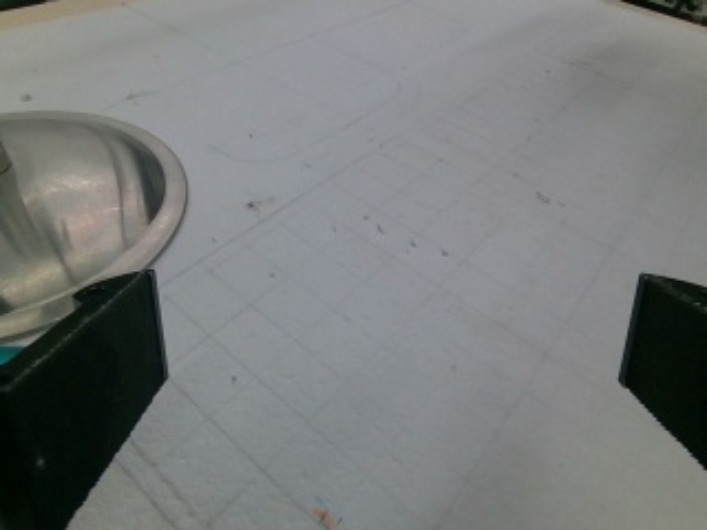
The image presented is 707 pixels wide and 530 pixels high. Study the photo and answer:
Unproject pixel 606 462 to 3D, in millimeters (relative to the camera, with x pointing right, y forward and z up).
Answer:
(81, 154, -63)

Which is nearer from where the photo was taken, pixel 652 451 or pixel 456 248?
pixel 652 451

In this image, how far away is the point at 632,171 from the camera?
28.9cm

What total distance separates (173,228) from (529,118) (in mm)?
242

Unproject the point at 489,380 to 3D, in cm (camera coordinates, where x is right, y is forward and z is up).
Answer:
(4.8, 17.1, -4.1)

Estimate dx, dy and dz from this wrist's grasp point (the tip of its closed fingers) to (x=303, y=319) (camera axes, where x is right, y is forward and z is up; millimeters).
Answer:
(-26, 66, -13)

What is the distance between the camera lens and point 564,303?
0.203 metres

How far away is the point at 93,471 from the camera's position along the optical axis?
2.68 inches

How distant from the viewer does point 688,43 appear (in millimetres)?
480

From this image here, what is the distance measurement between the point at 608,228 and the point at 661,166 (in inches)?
3.56

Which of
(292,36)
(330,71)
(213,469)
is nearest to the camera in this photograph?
(213,469)

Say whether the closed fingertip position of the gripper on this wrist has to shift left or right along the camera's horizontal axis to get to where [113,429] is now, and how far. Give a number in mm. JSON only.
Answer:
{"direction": "left", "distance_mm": 45}

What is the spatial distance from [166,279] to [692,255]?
0.807 feet

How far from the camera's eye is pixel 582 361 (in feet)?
0.598

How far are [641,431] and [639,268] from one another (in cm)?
9.0

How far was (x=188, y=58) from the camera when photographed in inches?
12.57

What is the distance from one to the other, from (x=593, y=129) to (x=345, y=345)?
0.820ft

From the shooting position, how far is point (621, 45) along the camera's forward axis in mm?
451

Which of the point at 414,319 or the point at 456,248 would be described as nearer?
the point at 414,319

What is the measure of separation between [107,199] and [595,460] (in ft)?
0.705

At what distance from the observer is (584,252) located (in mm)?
228

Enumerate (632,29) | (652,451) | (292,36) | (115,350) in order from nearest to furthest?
1. (115,350)
2. (652,451)
3. (292,36)
4. (632,29)

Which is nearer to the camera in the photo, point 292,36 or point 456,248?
point 456,248

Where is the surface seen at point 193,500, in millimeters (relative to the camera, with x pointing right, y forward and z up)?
(-44, 130, -65)

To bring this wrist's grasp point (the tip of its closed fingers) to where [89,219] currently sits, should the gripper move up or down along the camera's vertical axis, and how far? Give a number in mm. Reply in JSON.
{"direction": "up", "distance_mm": 27}

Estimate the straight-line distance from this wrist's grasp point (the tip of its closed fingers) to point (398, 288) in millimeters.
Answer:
84

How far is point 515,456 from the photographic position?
0.152 m
